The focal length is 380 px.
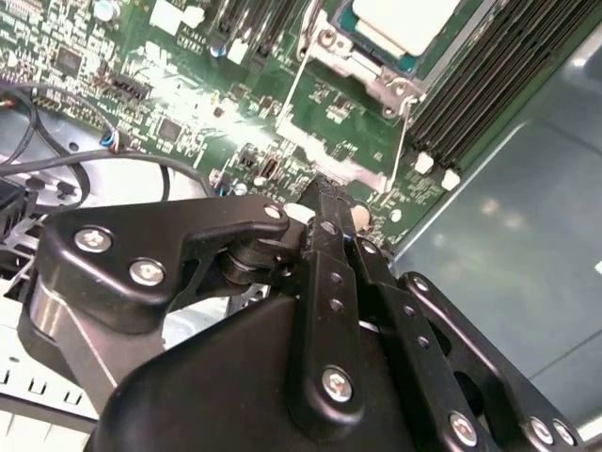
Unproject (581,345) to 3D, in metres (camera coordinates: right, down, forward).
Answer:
(0.098, 0.042, 0.129)

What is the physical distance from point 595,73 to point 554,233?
8.6 cm

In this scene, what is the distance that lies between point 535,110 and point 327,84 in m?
0.11

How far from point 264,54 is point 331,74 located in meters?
0.04

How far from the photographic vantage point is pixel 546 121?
0.623ft

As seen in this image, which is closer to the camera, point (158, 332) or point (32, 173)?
point (158, 332)

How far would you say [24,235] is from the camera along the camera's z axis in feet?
0.68

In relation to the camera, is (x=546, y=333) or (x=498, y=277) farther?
(x=498, y=277)

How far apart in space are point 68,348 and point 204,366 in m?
0.03

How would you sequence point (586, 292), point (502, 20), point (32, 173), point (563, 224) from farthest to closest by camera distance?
point (32, 173), point (502, 20), point (563, 224), point (586, 292)

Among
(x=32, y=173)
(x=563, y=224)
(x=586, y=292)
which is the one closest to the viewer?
(x=586, y=292)

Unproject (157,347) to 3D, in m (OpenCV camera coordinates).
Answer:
(-0.026, 0.023, 0.068)

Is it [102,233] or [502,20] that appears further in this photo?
[502,20]

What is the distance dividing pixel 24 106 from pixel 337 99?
0.558ft

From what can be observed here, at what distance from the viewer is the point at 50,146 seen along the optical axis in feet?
0.67

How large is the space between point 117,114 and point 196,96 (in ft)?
0.15

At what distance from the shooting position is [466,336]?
0.10 m

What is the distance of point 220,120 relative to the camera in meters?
0.21

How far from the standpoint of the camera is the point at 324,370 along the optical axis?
0.209 feet

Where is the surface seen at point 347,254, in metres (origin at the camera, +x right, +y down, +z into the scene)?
(0.016, 0.010, 0.127)

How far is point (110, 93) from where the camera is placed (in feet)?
0.65

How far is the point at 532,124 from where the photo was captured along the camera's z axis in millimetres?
197

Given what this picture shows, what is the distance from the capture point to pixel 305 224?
12.9cm
